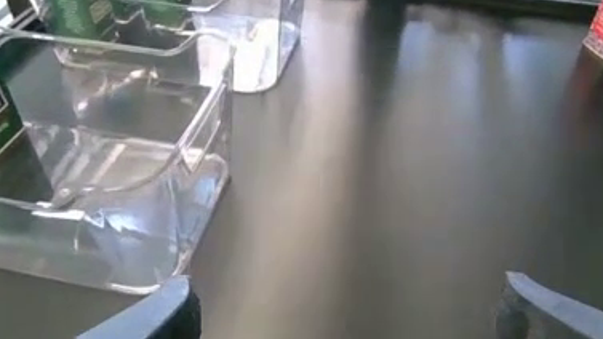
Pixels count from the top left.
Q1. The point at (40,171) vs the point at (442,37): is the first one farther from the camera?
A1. no

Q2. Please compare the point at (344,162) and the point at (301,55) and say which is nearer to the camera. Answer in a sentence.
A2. Out of the point at (344,162) and the point at (301,55), closest to the camera is the point at (344,162).

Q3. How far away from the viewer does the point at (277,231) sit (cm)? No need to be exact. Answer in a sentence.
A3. Relative to the camera, the point at (277,231) sits at a depth of 38cm.

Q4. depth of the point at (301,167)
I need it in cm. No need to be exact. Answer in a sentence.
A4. In camera coordinates, the point at (301,167) has a depth of 43cm.

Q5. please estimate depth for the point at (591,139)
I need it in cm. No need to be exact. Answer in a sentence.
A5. The depth of the point at (591,139) is 46cm.

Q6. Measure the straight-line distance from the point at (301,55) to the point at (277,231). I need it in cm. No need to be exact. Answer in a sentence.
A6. Going straight from the point at (301,55) to the point at (277,231) covers 25cm.

